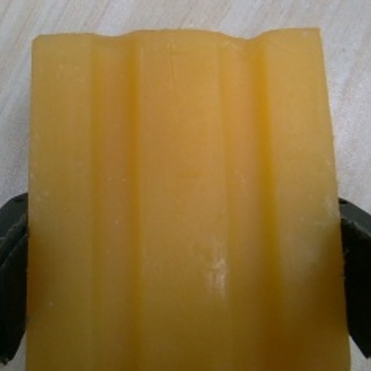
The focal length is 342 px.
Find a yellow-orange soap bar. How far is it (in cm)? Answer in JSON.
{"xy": [181, 213], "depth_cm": 6.8}
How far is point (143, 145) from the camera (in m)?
0.07
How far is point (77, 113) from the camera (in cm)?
7.1
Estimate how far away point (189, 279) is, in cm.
6.6
